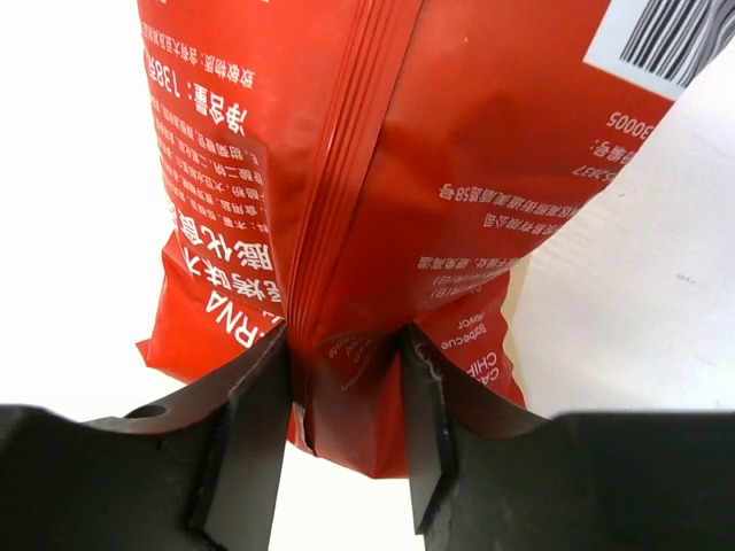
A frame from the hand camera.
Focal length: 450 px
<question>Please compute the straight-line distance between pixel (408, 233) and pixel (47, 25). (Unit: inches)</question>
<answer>9.4 in</answer>
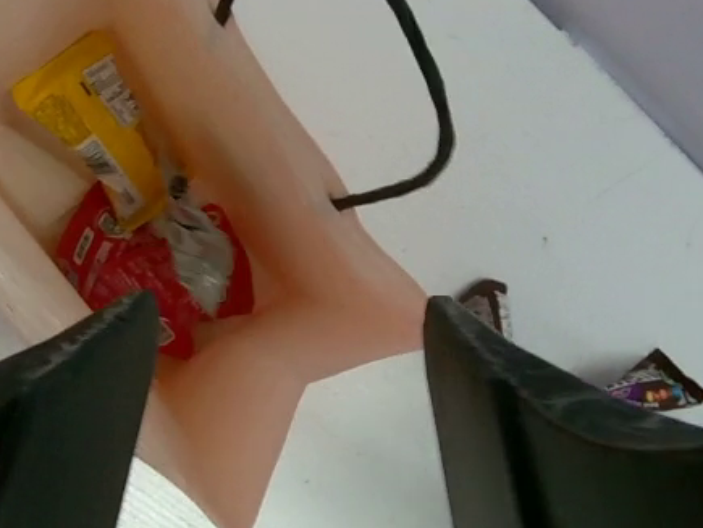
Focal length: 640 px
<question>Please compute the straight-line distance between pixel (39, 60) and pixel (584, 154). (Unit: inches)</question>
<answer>18.5 in</answer>
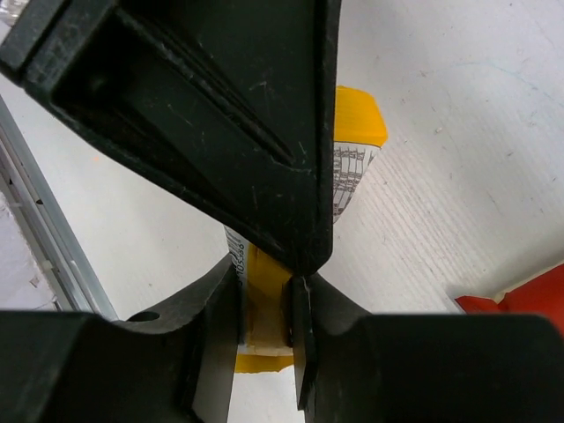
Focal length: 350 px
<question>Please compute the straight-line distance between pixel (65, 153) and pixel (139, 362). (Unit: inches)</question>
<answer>12.1 in</answer>
